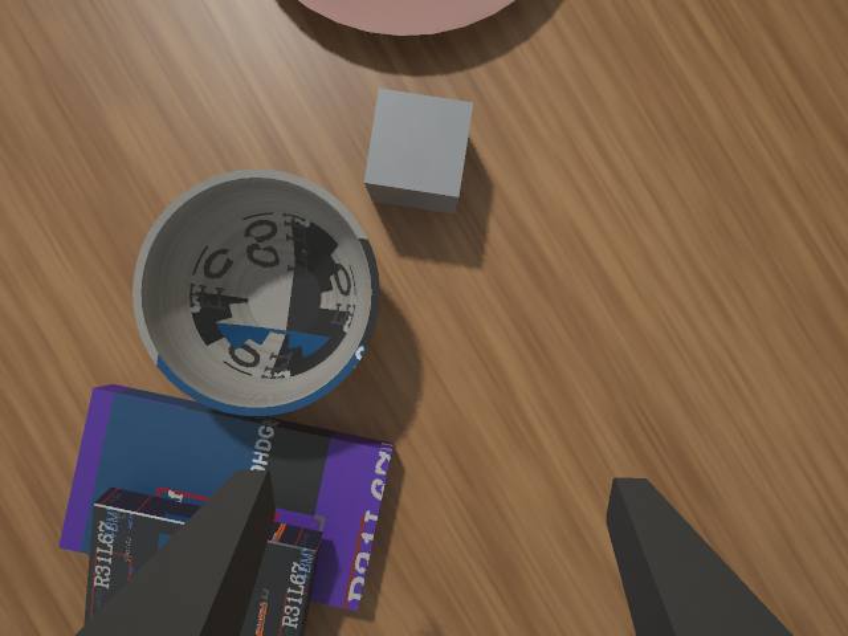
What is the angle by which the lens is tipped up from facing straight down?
1 degree
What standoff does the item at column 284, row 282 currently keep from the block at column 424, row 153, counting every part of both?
1.3 cm
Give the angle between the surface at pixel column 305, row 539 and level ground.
75 degrees
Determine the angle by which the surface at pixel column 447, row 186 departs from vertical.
90 degrees
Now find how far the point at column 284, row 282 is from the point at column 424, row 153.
7.8 cm
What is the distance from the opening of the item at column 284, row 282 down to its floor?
4.2 cm
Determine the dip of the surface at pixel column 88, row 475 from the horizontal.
0 degrees
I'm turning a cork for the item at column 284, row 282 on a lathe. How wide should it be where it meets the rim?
7.7 cm
